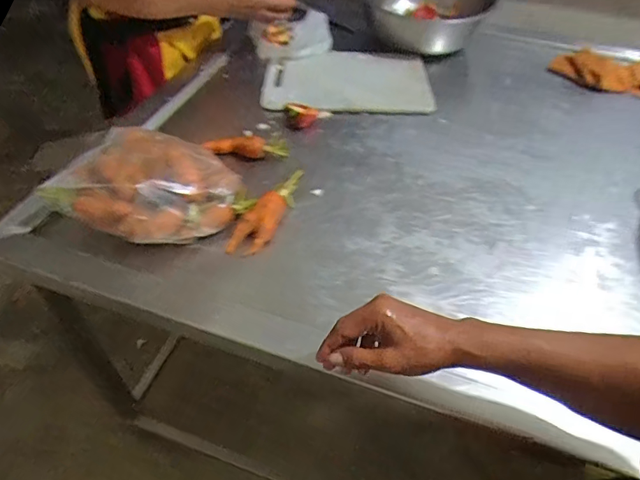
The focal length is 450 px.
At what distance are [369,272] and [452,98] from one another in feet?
2.23

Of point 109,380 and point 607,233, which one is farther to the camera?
point 109,380

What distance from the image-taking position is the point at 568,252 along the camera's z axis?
0.66 metres

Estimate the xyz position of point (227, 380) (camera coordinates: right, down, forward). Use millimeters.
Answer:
(-202, 306, 974)

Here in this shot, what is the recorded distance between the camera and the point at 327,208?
2.282ft

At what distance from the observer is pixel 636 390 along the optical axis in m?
0.36

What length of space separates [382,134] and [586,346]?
52.6cm

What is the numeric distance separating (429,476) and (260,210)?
73.0 cm

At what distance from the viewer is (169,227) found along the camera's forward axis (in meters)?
0.59

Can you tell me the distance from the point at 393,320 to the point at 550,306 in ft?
1.00

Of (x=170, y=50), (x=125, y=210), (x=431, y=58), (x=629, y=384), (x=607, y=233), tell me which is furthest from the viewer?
(x=431, y=58)

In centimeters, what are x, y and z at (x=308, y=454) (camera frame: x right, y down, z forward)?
(-2.6, 47.7, 100.2)

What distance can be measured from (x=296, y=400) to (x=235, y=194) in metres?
0.56

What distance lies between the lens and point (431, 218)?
68.5cm

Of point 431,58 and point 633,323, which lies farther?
point 431,58

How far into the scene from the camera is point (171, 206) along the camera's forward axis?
587 mm

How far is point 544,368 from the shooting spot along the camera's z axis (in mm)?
391

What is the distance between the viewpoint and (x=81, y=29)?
905mm

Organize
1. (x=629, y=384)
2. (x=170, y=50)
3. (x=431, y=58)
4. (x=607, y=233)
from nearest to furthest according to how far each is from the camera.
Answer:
(x=629, y=384) → (x=607, y=233) → (x=170, y=50) → (x=431, y=58)

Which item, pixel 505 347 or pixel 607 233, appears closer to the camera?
pixel 505 347

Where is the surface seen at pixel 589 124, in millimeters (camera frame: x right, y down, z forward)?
(488, -209, 809)

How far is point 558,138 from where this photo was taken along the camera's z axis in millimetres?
793

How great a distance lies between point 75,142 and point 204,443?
4.609 ft
